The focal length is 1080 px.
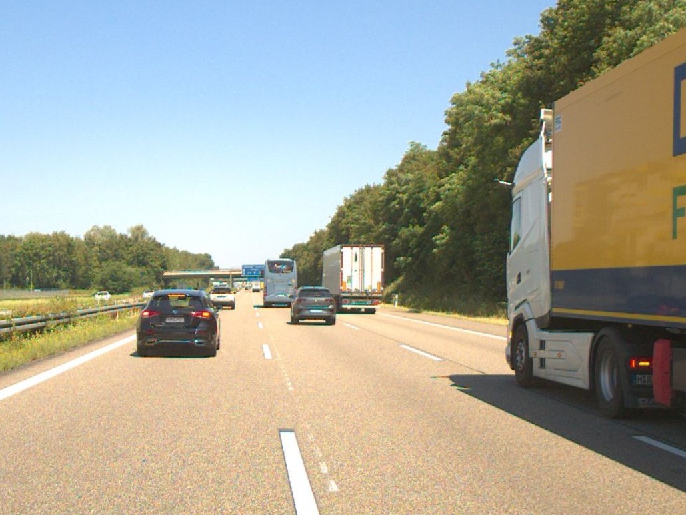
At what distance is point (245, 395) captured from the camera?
15093mm

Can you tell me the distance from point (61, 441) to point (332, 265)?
52.8 metres

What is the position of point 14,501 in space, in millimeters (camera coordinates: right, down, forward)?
(-2314, 1643, 7402)

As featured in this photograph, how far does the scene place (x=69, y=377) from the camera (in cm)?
1774

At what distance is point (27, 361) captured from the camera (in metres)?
21.2

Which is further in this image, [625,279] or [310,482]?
[625,279]

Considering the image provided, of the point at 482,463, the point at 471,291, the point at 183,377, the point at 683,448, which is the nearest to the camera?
the point at 482,463

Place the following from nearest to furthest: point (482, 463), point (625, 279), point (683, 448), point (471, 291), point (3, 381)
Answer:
point (482, 463) < point (683, 448) < point (625, 279) < point (3, 381) < point (471, 291)

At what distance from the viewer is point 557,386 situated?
15569 mm

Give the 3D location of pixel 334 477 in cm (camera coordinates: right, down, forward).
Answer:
(-7, 169, 866)

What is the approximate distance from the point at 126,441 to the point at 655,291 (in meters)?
5.80

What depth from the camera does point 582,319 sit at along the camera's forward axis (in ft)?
50.0

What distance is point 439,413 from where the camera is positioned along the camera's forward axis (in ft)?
43.9

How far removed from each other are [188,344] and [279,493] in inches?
547

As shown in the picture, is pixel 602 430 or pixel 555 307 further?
pixel 555 307

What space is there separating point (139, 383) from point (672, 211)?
8.67m

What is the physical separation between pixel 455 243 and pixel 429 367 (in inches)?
2164

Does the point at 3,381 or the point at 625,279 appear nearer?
the point at 625,279

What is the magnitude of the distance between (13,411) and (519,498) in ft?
23.2

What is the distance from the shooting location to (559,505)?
7747 millimetres

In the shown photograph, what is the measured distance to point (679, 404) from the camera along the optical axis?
458 inches

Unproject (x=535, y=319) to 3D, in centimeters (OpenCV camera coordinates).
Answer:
(291, 91, 1668)

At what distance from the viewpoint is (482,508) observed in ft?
24.8
